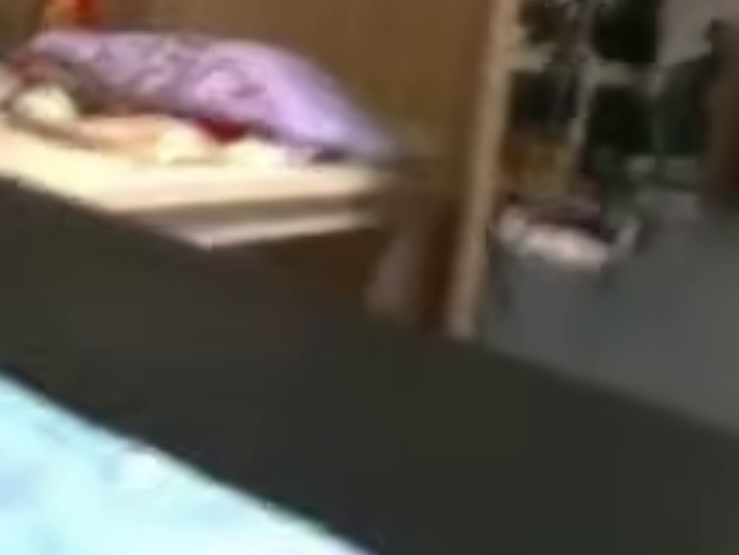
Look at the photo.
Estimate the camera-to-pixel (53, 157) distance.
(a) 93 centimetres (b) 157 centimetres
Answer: a
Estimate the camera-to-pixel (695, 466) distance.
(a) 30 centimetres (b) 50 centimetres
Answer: b
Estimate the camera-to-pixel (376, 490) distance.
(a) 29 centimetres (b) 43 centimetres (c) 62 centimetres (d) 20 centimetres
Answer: b
